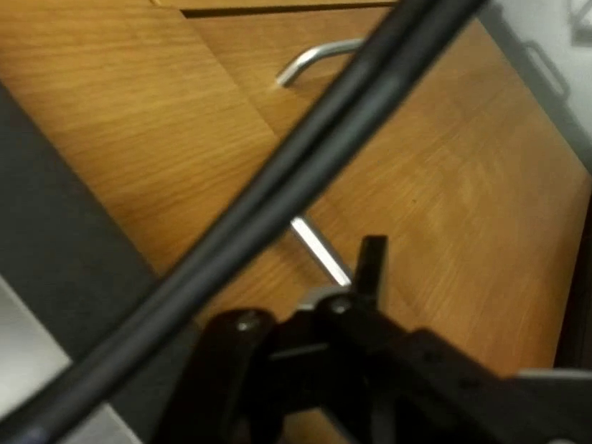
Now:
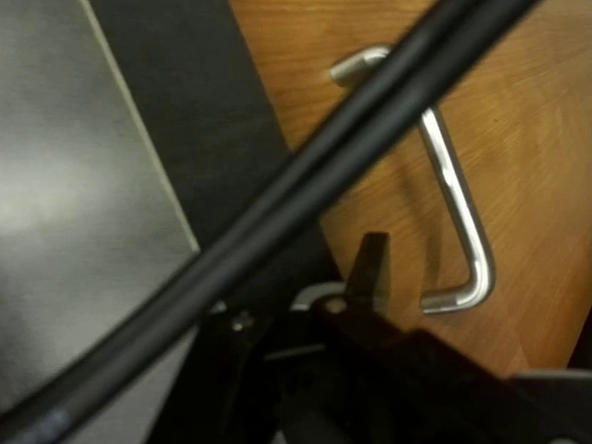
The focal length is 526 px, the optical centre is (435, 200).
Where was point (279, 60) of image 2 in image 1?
[183, 242]
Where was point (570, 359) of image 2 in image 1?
hidden
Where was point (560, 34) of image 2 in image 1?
[465, 94]
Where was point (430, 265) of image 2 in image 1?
hidden
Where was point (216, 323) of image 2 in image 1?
on the gripper
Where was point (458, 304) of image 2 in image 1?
hidden
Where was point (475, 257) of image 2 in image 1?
hidden
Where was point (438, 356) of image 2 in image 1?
on the gripper
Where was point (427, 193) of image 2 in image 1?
hidden
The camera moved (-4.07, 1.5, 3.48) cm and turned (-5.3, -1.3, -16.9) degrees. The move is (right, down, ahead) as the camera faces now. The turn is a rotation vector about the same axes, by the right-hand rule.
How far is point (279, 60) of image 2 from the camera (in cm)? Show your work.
Same point in image 1: (183, 242)
Lens distortion: small
With the camera's turn undone = (183, 242) rotated by (5.3, 1.3, 16.9) degrees = (202, 121)
Parallax in x = 202 - 279 = -77 px
Pixels from centre = 202 - 435 = -233 px
Depth = (focal length * move right - pixels from centre * move ahead) / parallax = (526 * (-4.07) - (-233) * 3.48) / (-77) = (-2140.82 - (-810.84)) / (-77) = -1329.98 / (-77) = 17.3 cm
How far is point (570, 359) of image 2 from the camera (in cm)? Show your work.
Same point in image 1: hidden, so can't triangulate
Depth: about 36.5 cm
